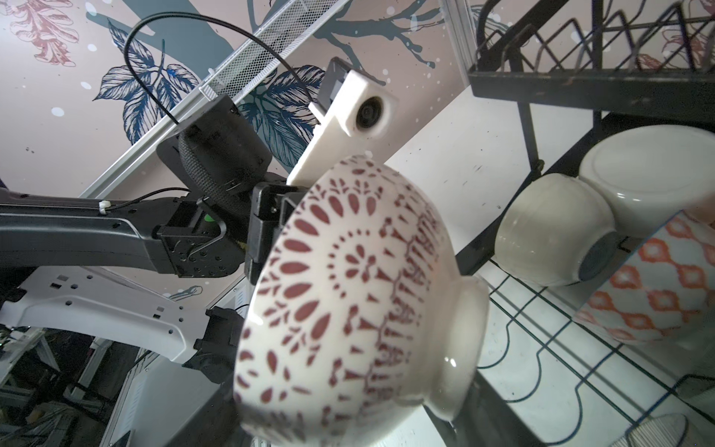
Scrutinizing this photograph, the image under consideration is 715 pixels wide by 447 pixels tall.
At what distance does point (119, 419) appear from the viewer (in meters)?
0.627

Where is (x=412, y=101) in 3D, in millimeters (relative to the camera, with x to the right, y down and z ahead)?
(153, -301, 682)

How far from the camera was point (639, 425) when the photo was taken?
19.5cm

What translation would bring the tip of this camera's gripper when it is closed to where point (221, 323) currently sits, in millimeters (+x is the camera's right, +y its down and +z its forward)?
(-215, 105, 307)

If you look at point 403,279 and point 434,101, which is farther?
point 434,101

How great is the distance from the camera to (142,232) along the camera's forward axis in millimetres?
224

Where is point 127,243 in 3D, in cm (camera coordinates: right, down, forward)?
(-20.5, 2.0, 22.5)

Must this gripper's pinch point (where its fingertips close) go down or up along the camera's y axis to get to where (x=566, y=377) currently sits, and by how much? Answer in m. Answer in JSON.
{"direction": "down", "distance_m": 0.086}

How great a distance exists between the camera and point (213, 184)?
20.2 cm

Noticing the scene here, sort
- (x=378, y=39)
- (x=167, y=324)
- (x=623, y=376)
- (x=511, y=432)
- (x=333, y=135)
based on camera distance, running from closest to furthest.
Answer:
(x=511, y=432)
(x=333, y=135)
(x=623, y=376)
(x=167, y=324)
(x=378, y=39)

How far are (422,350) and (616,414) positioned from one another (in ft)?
0.864

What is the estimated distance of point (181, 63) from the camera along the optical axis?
48.2cm

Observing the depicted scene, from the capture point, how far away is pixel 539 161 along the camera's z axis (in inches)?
10.90

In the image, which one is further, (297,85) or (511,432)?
(297,85)

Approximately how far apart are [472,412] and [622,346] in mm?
259

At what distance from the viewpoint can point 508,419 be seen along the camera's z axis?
0.063 metres

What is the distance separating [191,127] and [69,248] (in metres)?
0.169

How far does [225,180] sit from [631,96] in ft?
0.814

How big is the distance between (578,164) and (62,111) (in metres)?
0.827

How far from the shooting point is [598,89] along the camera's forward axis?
0.123 metres

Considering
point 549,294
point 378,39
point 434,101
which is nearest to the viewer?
point 549,294

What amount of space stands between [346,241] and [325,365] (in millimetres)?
29

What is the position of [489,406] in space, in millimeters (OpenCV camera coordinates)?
(36, 47, 67)

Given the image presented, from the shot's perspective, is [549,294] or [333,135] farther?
[549,294]

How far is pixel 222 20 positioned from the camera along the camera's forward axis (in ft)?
1.559

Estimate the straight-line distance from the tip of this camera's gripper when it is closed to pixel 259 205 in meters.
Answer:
0.106

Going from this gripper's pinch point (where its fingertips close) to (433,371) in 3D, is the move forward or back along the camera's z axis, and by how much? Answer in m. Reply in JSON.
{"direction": "back", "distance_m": 0.023}
